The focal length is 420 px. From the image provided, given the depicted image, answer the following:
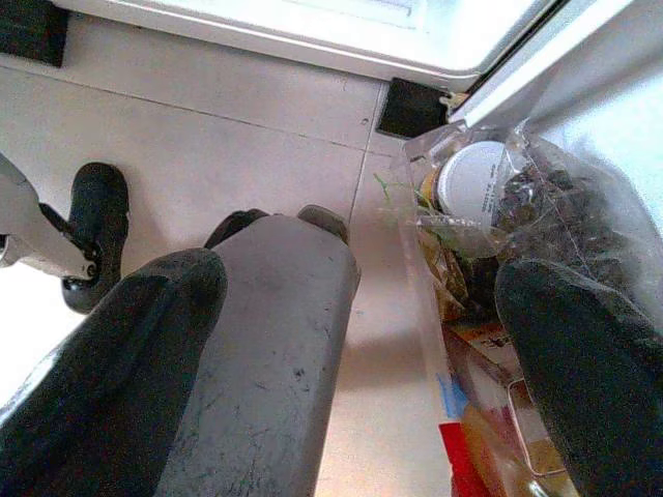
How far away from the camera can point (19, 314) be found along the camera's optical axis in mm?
569

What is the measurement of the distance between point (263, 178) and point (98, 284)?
24.8 centimetres

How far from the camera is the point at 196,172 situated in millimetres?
568

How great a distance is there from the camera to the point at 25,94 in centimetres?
55.9

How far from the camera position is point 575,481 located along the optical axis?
7.3 cm

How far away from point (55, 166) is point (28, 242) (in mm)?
236

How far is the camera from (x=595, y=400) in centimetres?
7.0

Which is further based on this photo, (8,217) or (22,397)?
(8,217)

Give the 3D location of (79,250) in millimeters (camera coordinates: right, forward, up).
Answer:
(-290, 480, -7)

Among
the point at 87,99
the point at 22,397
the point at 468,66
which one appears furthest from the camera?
the point at 87,99

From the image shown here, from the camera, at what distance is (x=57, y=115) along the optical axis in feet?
1.841

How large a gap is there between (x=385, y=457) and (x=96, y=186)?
0.537 m

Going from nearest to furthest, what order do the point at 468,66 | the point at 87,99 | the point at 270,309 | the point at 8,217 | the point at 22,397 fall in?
the point at 22,397 < the point at 270,309 < the point at 8,217 < the point at 468,66 < the point at 87,99

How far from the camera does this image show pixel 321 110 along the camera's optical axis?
0.568m

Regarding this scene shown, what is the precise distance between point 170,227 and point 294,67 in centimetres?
27.4

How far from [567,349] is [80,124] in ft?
2.111

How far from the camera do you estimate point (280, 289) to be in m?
0.138

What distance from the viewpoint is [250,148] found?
56.8 centimetres

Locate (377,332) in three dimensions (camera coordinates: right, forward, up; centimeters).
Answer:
(6.3, 57.9, -12.3)

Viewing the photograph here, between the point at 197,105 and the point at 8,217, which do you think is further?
the point at 197,105

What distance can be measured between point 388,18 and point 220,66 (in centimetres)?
23.3

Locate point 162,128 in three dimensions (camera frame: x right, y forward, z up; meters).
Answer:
(-0.229, 0.565, 0.155)
